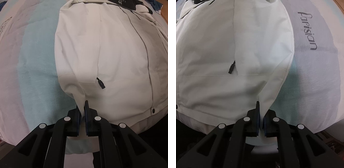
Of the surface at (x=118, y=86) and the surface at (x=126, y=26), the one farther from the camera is the surface at (x=126, y=26).
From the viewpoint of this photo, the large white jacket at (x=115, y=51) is 18 centimeters away.
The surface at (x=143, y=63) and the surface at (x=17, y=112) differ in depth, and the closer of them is the surface at (x=17, y=112).
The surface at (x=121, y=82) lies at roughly 17 centimeters from the camera.
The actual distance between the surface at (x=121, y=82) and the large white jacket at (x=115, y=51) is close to 8 centimeters.
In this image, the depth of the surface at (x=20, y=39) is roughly 17 centimeters.
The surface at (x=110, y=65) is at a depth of 17 centimeters.
